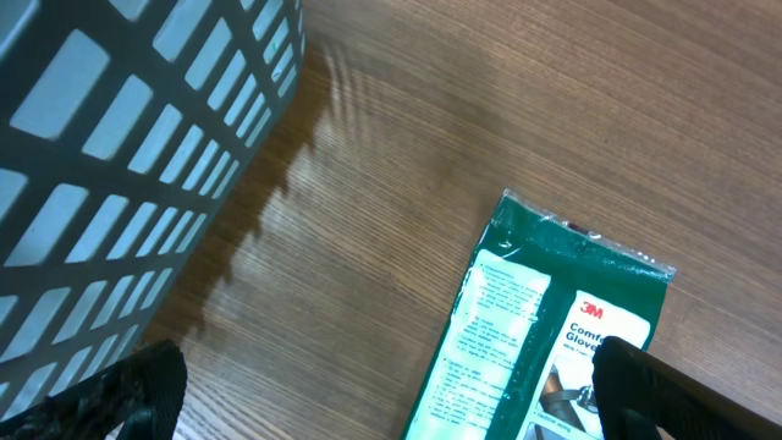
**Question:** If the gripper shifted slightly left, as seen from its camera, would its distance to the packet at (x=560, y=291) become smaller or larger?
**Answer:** larger

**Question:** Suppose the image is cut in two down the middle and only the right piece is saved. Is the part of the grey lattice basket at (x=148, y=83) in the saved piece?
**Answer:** no

